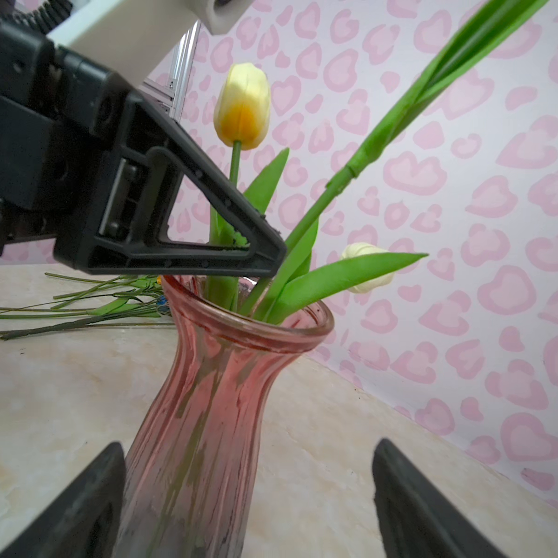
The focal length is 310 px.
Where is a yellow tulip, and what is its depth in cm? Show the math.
Position in the image: (245, 97)
Opposite edges: (217, 101), (269, 109)
Size in pixels = √((269 − 217)² + (109 − 101)²) = 53 px
True size ≈ 3.1 cm
Distance = focal length × true size ÷ size in pixels = 310 × 3.1 ÷ 53 = 18.1 cm
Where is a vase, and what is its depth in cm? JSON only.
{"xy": [192, 456], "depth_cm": 16.7}
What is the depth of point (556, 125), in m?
0.451
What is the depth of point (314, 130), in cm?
63.9
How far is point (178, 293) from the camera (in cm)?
13.9
